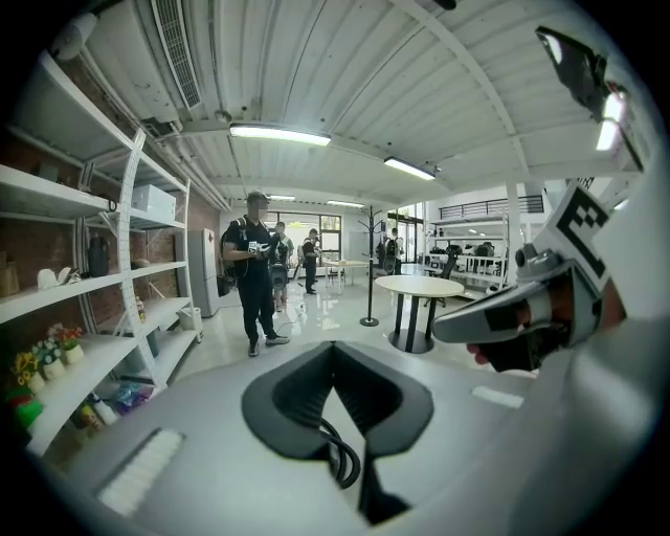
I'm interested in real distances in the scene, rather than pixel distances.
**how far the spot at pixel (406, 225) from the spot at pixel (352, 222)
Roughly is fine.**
around 6 feet

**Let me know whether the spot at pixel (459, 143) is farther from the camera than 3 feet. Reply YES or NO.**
YES

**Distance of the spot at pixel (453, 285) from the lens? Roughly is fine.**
around 5 feet

